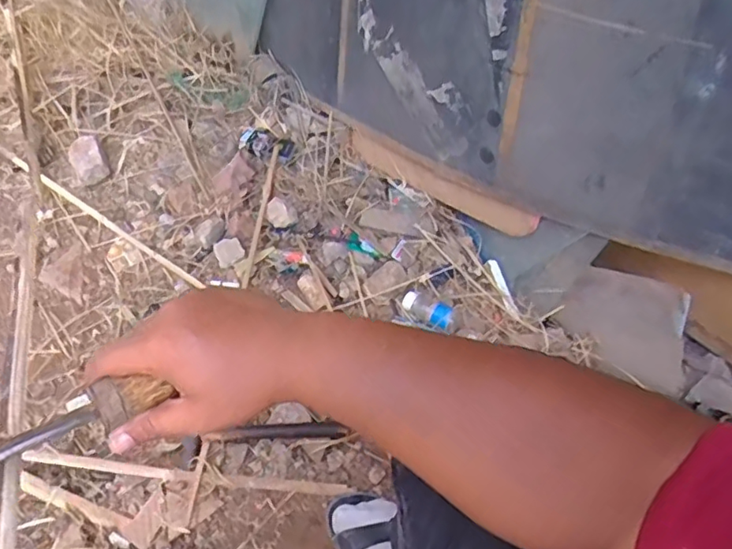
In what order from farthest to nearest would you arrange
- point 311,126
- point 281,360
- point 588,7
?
point 311,126 → point 588,7 → point 281,360

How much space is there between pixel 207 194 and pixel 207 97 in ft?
1.038

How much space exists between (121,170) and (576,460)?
1107 millimetres

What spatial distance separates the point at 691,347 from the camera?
3.306 ft

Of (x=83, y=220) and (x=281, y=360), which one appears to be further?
(x=83, y=220)

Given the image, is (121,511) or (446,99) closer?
(121,511)

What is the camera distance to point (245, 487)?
787 millimetres

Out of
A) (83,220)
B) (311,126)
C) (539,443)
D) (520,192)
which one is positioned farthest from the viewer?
(311,126)

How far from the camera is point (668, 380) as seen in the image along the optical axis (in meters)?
0.920

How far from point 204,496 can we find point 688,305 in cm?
76.1

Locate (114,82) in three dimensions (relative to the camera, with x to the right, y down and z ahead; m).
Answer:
(-0.567, -0.434, 1.299)

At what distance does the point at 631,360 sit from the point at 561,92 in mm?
438

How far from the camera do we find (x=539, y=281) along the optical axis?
989 mm

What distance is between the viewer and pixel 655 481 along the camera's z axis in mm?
290

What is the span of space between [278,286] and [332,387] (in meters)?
0.688

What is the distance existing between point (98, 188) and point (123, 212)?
0.295ft

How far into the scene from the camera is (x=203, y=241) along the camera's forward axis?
1062mm

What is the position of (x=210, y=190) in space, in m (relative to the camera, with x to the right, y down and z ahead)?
(-0.304, -0.164, 1.122)

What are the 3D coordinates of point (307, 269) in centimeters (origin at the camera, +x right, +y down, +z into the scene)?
(-10.6, -0.9, 103.9)

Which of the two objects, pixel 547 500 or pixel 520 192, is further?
pixel 520 192

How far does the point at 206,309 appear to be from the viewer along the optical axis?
0.366 m

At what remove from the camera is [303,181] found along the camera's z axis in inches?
45.13

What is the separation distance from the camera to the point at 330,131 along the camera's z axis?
1.223m
